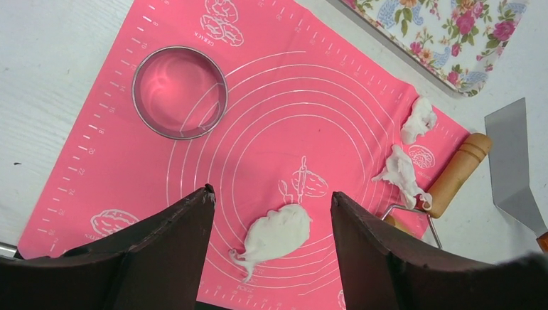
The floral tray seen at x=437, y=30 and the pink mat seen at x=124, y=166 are 34.3 centimetres apart.
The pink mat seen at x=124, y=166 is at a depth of 26.6 centimetres.
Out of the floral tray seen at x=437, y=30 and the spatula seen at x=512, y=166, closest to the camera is the floral tray.
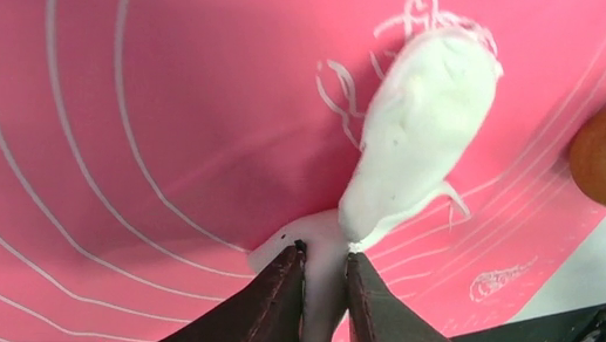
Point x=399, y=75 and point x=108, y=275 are 9.5 centimetres apart.
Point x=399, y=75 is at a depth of 13.0 centimetres.
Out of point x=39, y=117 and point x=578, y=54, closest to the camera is point x=39, y=117.
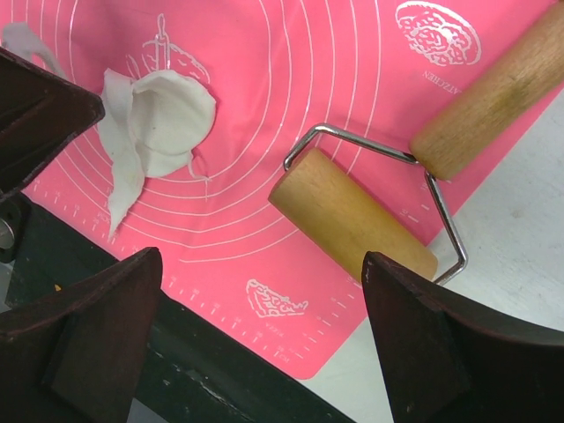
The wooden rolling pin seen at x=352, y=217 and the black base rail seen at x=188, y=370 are 21.7 centimetres apart.
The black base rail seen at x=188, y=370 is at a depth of 32.4 centimetres.
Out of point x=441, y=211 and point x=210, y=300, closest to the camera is point x=441, y=211.
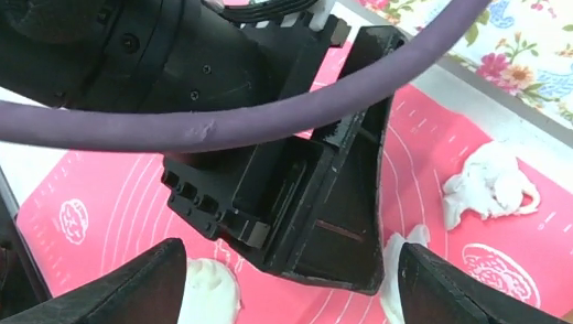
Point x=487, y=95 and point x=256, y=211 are 17.6 centimetres apart.
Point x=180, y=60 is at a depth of 15.6 centimetres.
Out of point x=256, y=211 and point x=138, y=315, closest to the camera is point x=138, y=315.
